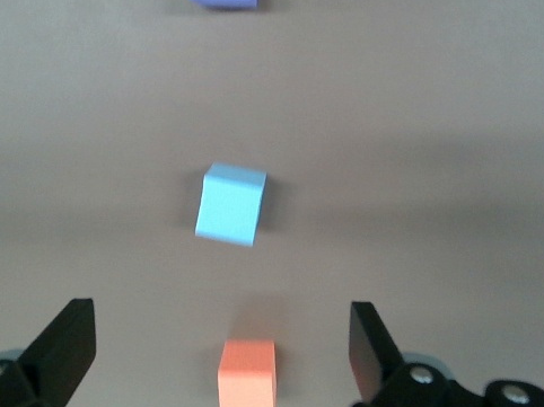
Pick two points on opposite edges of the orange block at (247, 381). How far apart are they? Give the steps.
Actual size ≈ 6.3 cm
Opposite edges: (218, 381), (275, 381)
Size in pixels = 275 - 218 = 57 px
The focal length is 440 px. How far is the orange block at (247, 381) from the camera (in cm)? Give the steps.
Distance from the camera = focal length × actual size / size in pixels = 440 × 6.3 / 57 = 48.6 cm
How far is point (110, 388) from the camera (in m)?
0.558
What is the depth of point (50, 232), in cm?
52.1
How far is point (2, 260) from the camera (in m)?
0.532
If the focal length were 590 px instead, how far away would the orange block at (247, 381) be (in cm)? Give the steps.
Distance from the camera = focal length × actual size / size in pixels = 590 × 6.3 / 57 = 65.2 cm
